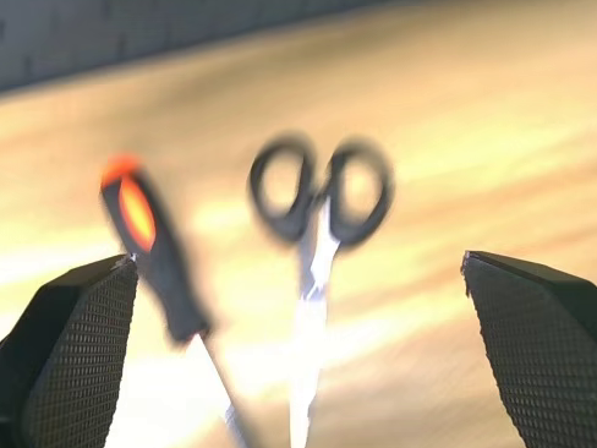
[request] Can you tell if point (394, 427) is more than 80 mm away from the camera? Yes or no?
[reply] yes
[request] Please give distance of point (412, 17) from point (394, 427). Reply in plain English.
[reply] About 215 mm apart.
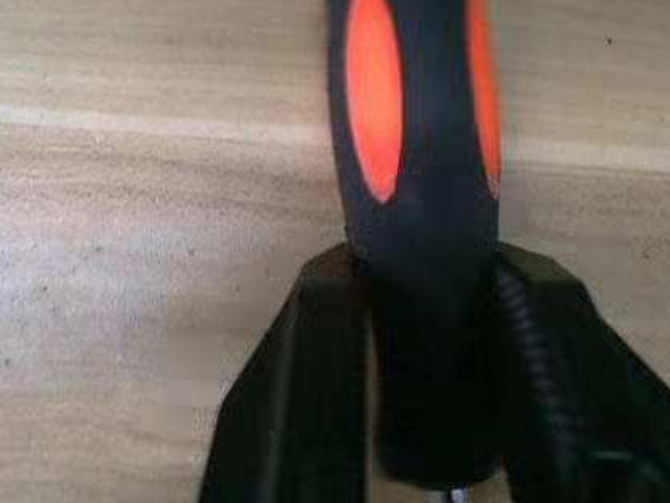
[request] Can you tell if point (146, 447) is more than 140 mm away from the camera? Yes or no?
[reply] no
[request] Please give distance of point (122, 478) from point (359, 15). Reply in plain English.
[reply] About 83 mm apart.
